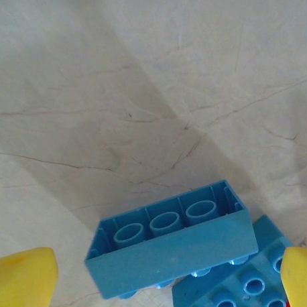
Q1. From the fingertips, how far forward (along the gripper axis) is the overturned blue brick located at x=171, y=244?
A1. 0.6 cm

